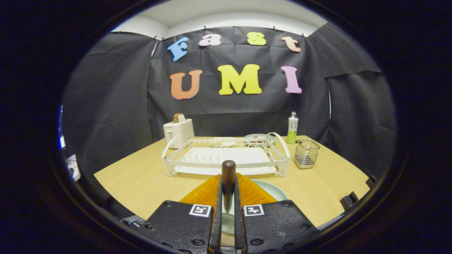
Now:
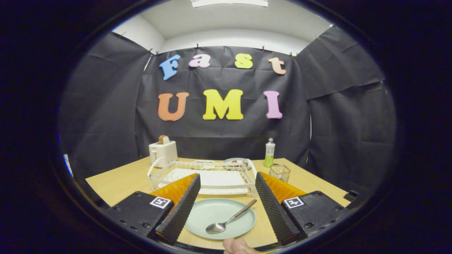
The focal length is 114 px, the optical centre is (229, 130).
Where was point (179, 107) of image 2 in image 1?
[193, 84]
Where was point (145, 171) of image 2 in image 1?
[159, 153]
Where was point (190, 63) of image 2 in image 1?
[200, 43]
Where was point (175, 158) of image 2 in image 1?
[192, 136]
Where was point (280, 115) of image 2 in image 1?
[300, 91]
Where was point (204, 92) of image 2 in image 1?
[219, 68]
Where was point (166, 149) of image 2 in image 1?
[182, 126]
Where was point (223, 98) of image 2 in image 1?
[239, 73]
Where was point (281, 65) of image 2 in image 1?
[296, 44]
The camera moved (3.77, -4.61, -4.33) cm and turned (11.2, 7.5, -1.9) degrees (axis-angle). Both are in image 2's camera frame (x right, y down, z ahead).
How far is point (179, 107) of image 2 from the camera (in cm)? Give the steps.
In image 1: (193, 84)
Lens distortion: too large to triangulate
Depth by eye ≈ 90.6 cm
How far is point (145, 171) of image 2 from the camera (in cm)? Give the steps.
In image 1: (159, 153)
Lens distortion: too large to triangulate
Depth by eye ≈ 47.1 cm
